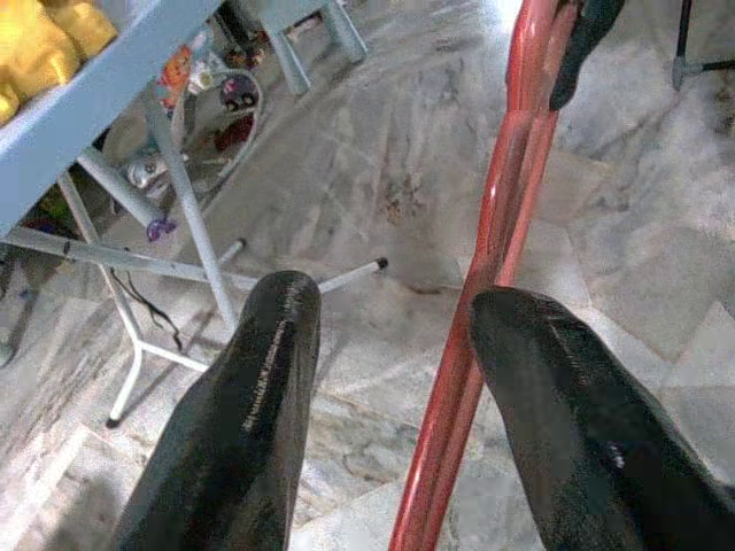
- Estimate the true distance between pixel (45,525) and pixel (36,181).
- 103.4cm.
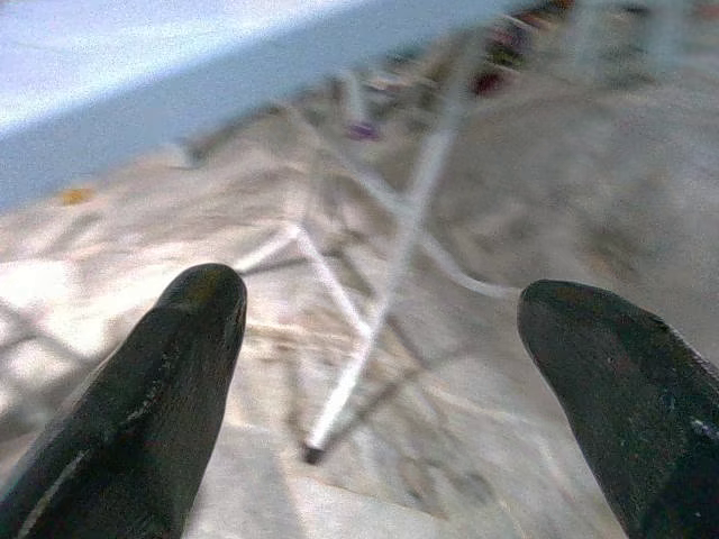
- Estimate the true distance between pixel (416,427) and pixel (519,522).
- 22.2cm.
